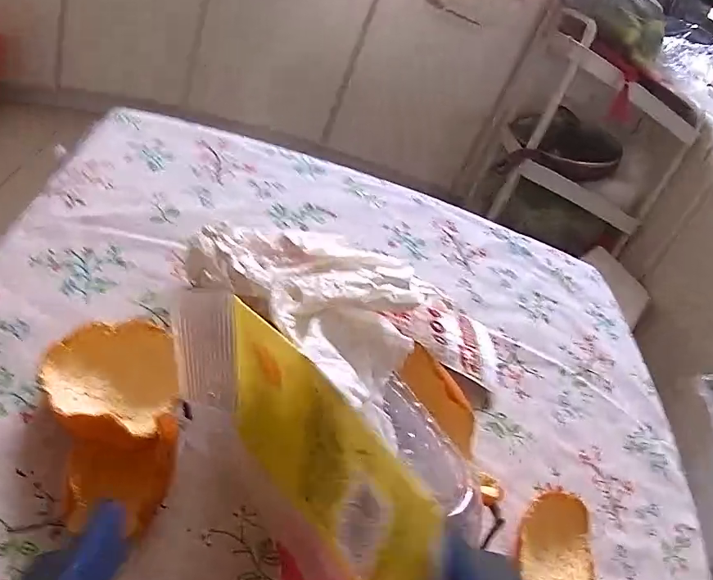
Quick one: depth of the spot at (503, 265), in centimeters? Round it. The spot at (503, 265) sits about 42 centimeters away.
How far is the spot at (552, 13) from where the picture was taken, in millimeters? Maybe 984 millimeters.
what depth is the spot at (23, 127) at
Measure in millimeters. The spot at (23, 127) sits about 1055 millimeters away.
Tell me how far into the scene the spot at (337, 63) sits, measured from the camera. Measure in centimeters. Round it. Depth: 113 centimeters.
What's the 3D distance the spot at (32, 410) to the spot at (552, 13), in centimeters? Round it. My estimate is 123 centimeters.
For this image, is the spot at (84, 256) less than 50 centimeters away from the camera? yes
